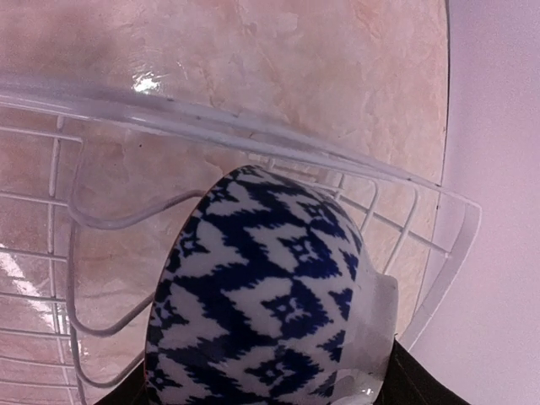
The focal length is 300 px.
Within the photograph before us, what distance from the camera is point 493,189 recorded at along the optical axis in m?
0.290

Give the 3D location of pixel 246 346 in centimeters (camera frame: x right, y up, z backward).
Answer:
(-0.5, -2.9, -5.6)

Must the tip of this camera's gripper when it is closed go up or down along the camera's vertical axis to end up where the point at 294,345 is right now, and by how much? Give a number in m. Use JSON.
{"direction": "up", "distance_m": 0.021}

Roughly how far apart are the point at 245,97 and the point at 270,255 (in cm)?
13.0

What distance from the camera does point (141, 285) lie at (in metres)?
0.181

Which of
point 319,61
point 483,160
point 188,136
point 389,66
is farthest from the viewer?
point 483,160

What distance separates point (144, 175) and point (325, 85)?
130 mm

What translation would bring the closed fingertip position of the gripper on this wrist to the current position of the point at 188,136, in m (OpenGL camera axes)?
(-0.047, 0.088, -0.066)

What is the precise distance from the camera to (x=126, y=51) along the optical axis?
12.5cm

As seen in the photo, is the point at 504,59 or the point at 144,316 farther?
the point at 504,59

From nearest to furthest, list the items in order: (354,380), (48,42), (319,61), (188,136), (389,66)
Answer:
1. (354,380)
2. (48,42)
3. (188,136)
4. (319,61)
5. (389,66)

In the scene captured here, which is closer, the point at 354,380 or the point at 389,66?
the point at 354,380

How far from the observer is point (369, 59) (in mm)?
200

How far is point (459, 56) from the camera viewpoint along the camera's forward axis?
0.262 m

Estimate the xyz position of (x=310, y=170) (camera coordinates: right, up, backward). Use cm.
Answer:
(2.8, 2.4, -21.2)

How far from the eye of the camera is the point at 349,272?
67 millimetres

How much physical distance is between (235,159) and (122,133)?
0.070 m

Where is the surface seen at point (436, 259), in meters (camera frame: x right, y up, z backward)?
(0.263, -0.089, -0.419)

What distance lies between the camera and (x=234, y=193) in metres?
0.068

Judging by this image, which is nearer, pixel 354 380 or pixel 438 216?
pixel 354 380

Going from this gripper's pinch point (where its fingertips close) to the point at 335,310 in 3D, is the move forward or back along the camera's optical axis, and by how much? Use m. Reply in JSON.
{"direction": "back", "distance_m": 0.033}

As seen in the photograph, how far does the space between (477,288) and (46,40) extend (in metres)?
0.527

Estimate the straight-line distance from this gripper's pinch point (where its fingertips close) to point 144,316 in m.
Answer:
0.138

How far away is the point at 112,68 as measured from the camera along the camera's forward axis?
0.125 m

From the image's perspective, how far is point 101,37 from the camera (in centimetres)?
11.5

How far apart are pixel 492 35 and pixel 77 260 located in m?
0.409
